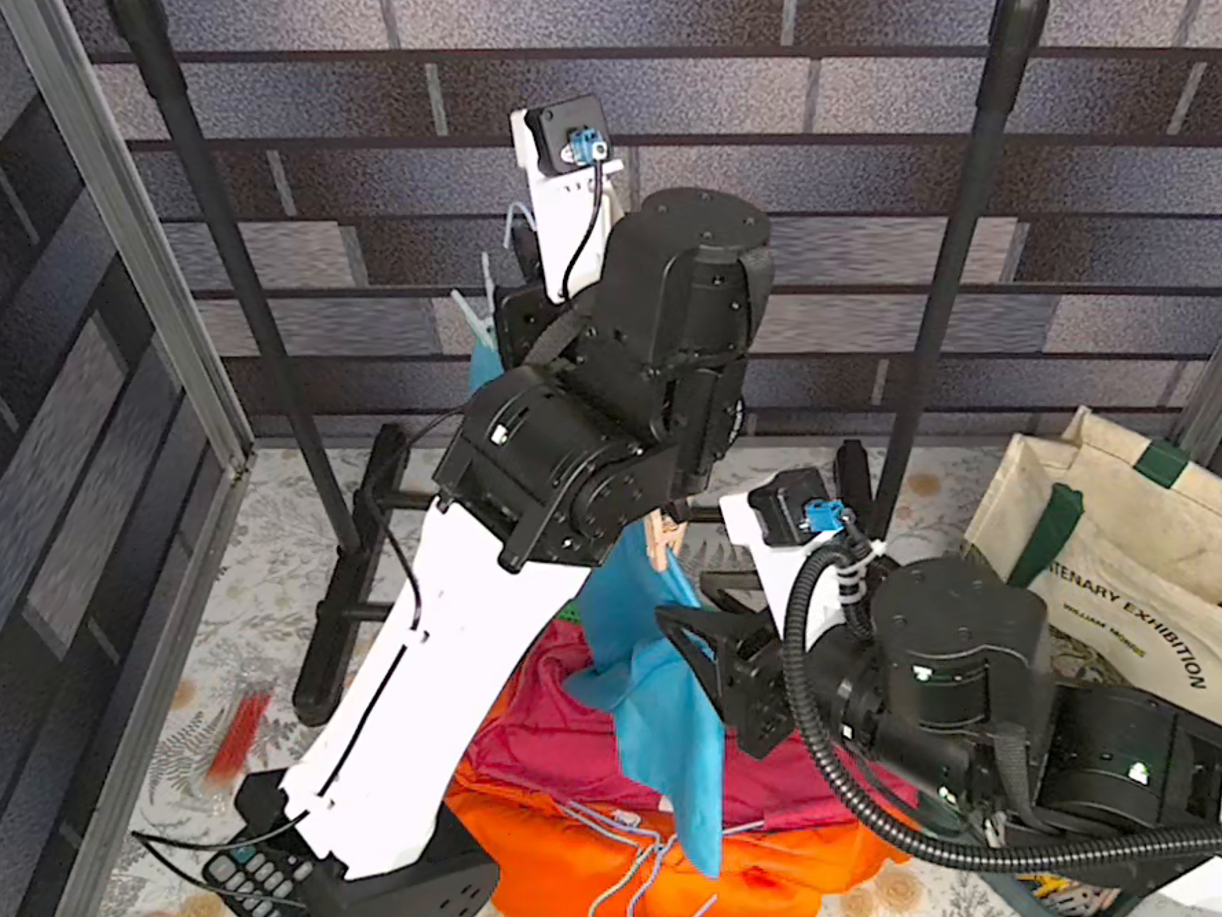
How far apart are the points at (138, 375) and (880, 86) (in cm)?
81.3
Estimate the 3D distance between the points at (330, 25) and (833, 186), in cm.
49.9
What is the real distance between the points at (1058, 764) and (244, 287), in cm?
70.3
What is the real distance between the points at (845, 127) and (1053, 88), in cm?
19.5
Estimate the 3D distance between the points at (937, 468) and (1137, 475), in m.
0.291
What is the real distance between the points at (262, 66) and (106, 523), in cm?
46.7
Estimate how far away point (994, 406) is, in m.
1.248
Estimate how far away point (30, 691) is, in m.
0.871
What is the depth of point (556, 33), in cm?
89.9
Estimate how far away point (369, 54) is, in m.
0.912
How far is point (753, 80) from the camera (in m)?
0.936
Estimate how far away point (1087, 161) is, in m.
1.002
